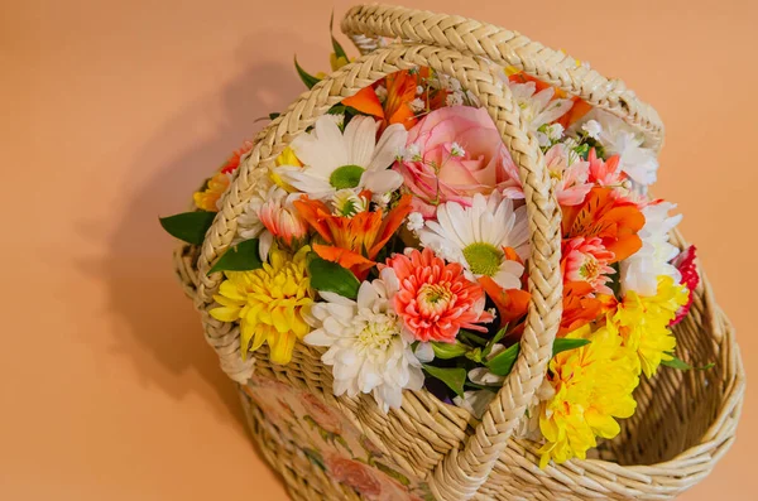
[request] Determine the length of the yellow chrysanthemum seen at 586,395. Measure in metres. Return JSON.
[reply] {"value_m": 0.070}
[request] How far does the camera sit from the yellow chrysanthemum seen at 586,395 in metres? Return JSON.
[reply] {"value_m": 0.464}
